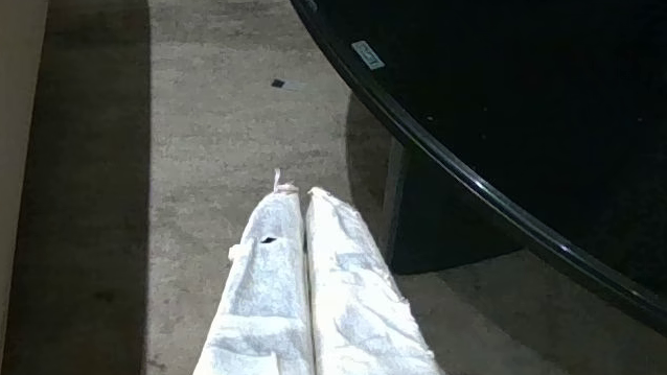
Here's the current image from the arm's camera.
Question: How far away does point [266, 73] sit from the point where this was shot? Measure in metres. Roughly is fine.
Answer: 1.03 metres

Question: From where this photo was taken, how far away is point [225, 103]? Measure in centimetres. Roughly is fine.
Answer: 99 centimetres

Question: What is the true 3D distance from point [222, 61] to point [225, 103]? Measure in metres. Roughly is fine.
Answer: 0.09 metres

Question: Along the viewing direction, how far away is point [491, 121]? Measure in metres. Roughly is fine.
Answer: 0.42 metres

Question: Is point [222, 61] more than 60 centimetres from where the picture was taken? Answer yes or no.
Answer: yes

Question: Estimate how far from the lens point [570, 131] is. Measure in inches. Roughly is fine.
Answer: 17 inches

